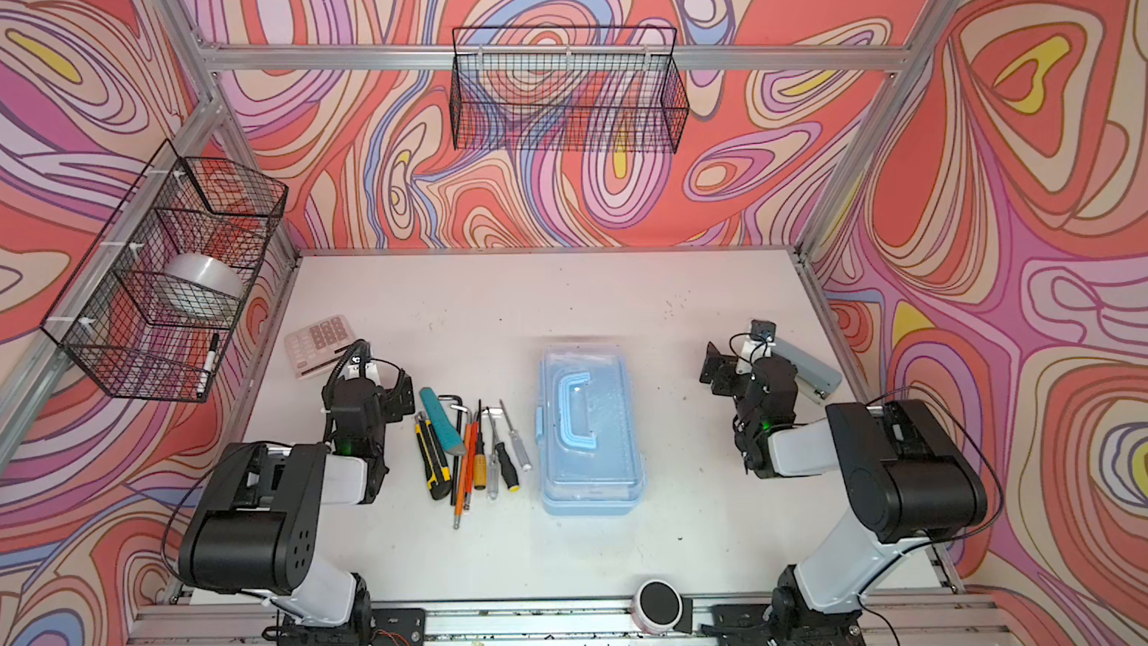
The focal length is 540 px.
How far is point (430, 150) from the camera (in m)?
1.095
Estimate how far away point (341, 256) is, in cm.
126.7
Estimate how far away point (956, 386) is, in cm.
83.8
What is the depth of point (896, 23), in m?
0.906
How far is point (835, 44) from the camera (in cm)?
93.1
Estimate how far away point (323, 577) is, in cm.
58.4
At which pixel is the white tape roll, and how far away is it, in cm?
(206, 290), 71.3 cm
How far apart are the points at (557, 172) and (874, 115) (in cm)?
60.3
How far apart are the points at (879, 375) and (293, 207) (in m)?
1.238
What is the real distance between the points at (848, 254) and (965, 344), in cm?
35.3
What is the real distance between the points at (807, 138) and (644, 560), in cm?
85.0
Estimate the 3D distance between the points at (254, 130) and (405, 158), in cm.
28.4
